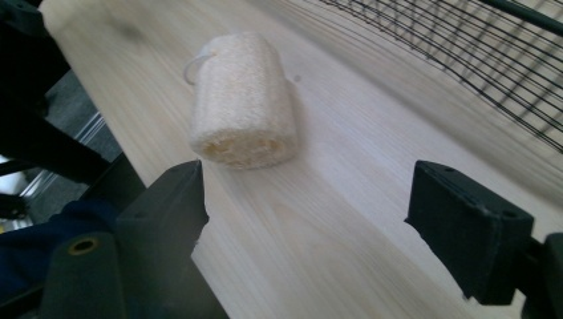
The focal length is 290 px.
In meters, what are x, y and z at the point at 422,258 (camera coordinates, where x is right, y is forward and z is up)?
(0.080, 0.162, -0.056)

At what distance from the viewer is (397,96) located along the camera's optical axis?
19.5 centimetres

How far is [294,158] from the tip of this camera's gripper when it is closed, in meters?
0.095

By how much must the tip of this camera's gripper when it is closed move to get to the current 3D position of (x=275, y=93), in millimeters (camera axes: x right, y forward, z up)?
(-12, 57, 45)

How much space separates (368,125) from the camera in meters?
0.196

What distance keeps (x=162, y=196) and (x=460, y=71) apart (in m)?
0.196

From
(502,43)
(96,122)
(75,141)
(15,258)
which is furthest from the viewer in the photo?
(96,122)

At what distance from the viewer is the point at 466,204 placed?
0.231ft

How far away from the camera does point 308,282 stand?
179 millimetres

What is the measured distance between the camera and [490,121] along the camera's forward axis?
6.75 inches

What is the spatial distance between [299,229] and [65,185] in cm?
150.6

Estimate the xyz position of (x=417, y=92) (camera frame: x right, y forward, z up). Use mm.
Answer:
(91, 191, 44)

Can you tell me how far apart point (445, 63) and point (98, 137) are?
1450mm

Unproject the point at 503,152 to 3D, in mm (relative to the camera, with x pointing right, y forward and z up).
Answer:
(128, 165, 4)

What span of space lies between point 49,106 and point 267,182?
5.839ft

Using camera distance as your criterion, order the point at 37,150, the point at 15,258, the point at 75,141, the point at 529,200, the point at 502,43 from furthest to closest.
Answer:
the point at 75,141, the point at 37,150, the point at 15,258, the point at 502,43, the point at 529,200

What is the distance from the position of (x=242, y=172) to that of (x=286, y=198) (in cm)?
4.1

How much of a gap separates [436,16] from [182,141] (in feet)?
0.709

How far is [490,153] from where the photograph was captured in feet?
0.546

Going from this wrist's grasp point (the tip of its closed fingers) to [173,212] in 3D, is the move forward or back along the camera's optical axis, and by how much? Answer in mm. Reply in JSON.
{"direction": "back", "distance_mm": 41}

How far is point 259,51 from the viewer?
180 mm

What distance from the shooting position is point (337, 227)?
18.3 centimetres

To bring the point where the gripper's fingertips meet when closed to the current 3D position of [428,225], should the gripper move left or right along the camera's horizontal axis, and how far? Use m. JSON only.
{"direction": "right", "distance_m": 0.036}

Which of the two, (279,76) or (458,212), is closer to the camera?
(458,212)

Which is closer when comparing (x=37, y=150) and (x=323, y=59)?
(x=323, y=59)

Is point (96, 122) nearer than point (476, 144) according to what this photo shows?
No

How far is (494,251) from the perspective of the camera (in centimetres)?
6.4
